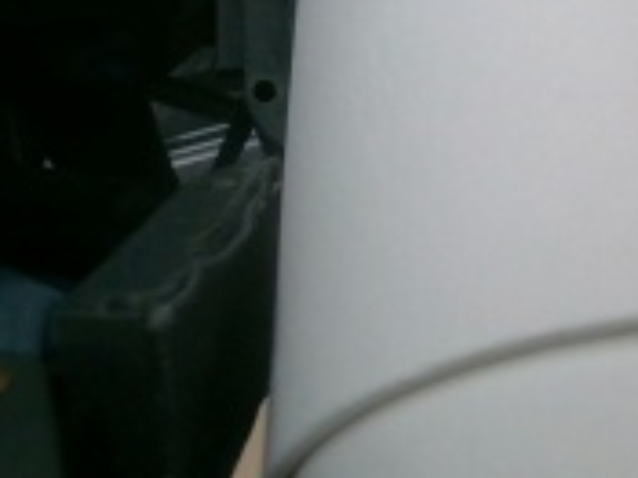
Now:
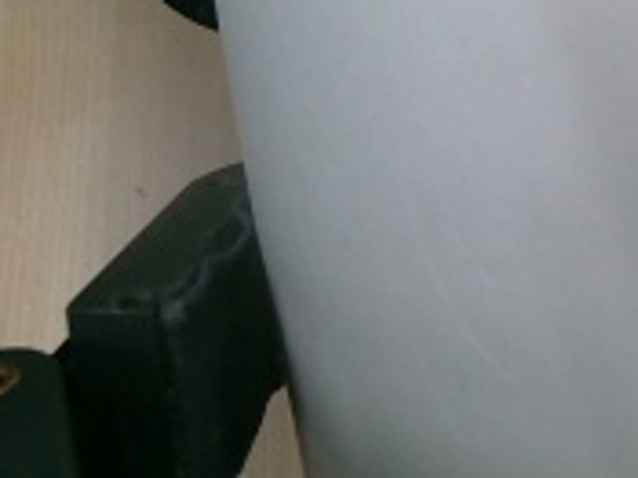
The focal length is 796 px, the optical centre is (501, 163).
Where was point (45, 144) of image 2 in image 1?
hidden
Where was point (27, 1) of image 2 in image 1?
hidden
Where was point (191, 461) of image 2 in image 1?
on the gripper
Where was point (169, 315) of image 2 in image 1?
on the gripper
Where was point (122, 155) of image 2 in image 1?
hidden
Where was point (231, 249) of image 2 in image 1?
on the gripper
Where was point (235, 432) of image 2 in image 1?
on the gripper
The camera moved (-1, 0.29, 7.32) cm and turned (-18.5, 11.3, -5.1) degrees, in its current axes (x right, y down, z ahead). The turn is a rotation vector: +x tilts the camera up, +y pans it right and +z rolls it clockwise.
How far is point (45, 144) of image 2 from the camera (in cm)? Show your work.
Match in image 1: hidden, so can't triangulate
Depth ~ 19.3 cm
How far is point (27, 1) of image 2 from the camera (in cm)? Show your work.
Match in image 1: hidden, so can't triangulate
Depth ~ 21.1 cm
